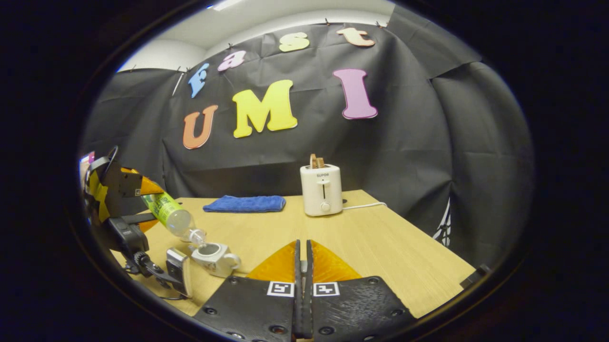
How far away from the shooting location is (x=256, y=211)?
0.54 meters

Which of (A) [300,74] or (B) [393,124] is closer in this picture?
(B) [393,124]

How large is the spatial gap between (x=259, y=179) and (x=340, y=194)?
0.44m

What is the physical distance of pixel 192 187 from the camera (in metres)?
0.80

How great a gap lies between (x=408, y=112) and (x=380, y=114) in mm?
153

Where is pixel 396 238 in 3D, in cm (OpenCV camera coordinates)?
(19.6, 15.7, 26.0)

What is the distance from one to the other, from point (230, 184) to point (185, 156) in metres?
0.45

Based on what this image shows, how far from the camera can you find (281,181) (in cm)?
72.5

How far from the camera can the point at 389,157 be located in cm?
60.8

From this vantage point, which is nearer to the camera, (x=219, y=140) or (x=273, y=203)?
(x=273, y=203)

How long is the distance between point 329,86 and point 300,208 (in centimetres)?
64.0

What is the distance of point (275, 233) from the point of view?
0.37 m

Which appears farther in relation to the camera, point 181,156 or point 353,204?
point 181,156

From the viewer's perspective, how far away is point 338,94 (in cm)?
59.4

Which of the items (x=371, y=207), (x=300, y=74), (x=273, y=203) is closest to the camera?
(x=371, y=207)

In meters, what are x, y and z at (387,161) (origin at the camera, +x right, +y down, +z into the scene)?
(0.371, -0.069, 0.615)

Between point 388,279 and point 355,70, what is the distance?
85.4 cm

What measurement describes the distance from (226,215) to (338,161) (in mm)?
542

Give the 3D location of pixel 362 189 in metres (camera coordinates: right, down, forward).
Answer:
(0.275, 0.078, 0.698)

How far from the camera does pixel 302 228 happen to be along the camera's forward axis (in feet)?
1.28

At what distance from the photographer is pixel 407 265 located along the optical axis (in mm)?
167

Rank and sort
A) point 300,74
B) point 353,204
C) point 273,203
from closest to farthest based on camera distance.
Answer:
point 353,204 < point 273,203 < point 300,74

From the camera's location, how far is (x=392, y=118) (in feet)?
1.84
